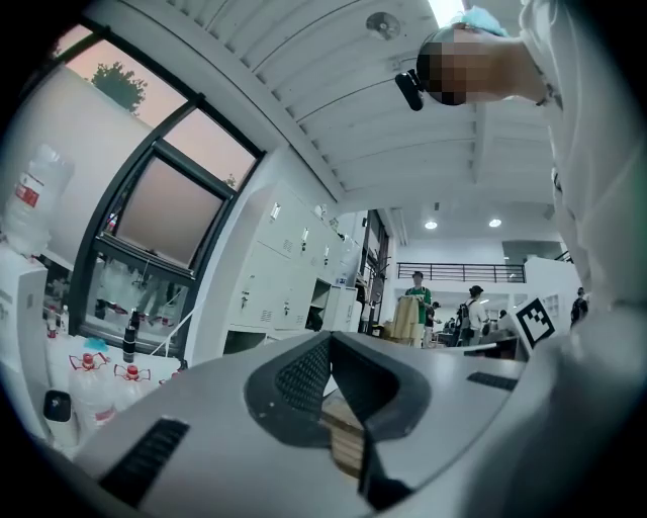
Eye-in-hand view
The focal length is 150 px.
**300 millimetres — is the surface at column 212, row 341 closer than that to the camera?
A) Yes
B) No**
B

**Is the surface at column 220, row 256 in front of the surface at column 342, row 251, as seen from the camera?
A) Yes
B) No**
A

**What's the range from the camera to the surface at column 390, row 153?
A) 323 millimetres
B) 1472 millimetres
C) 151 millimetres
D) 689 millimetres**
B

